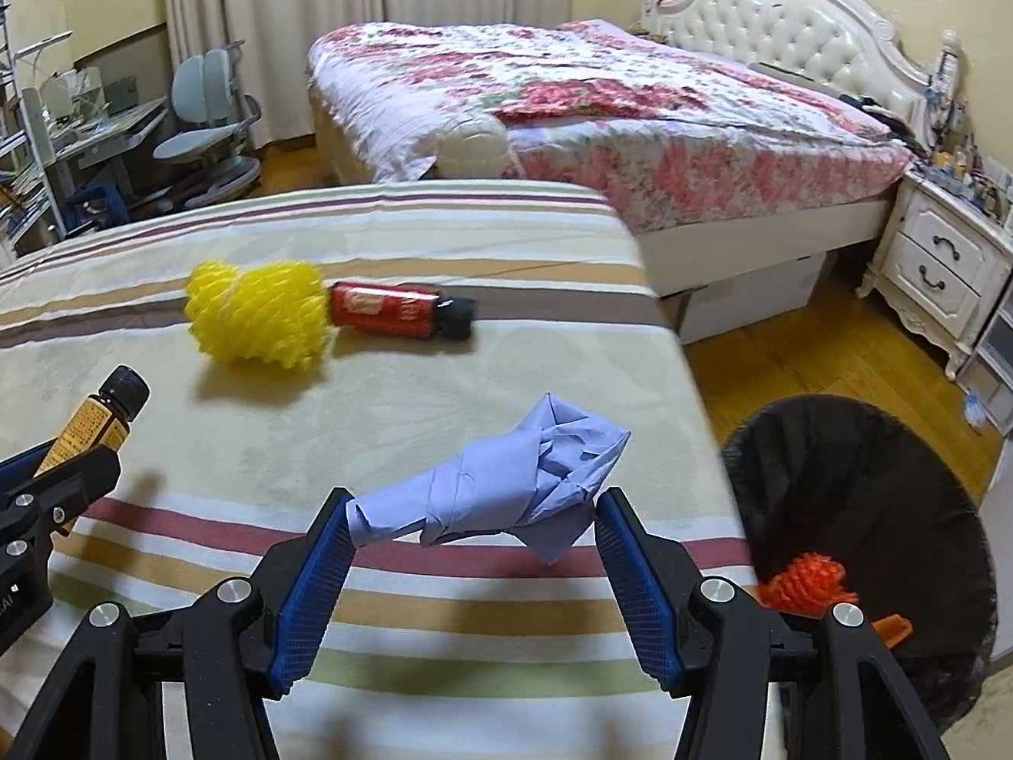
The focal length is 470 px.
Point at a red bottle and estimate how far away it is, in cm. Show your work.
Position in the image: (415, 312)
Edges: (399, 335), (404, 285)
Span in the image = √((404 − 399)² + (335 − 285)²) = 50 px
True span ≈ 2.3 cm
Distance = focal length × true span ÷ span in the image = 470 × 2.3 ÷ 50 = 21.6 cm
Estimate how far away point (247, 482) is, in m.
0.17
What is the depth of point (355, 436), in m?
0.19
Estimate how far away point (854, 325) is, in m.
1.22
